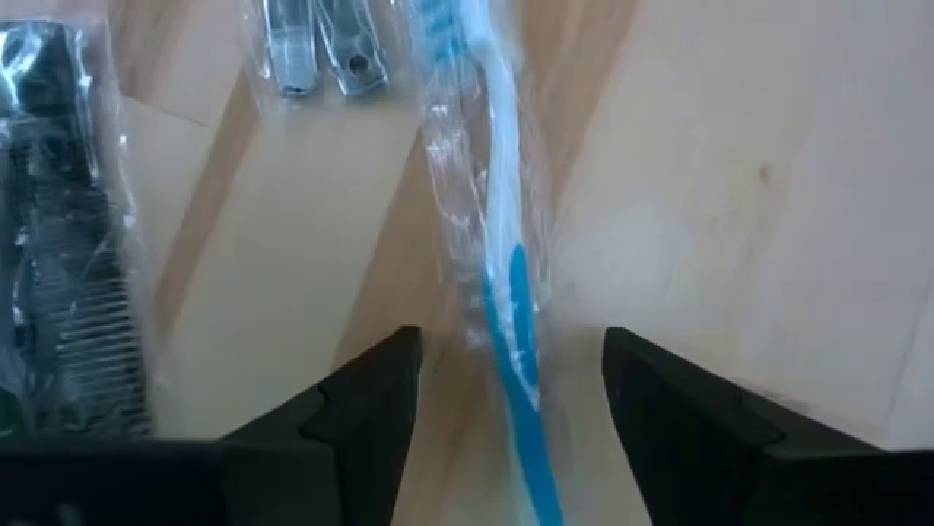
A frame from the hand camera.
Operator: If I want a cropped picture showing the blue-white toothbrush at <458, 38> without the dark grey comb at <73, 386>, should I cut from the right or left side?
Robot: left
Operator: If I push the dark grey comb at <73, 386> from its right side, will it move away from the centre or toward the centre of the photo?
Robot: away from the centre
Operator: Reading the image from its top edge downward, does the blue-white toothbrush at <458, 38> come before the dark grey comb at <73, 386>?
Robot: yes
